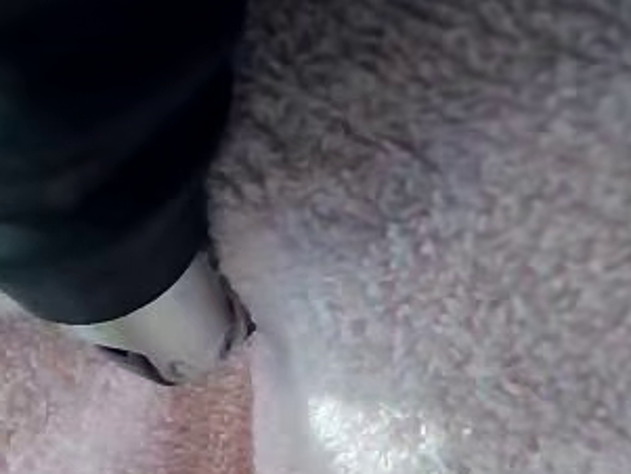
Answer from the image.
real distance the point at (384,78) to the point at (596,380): 0.052 m
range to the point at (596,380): 0.092 m
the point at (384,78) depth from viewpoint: 0.084 m
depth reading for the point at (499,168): 0.087 m
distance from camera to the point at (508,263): 0.088 m
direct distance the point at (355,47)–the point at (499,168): 0.025 m
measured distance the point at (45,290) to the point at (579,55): 0.073 m
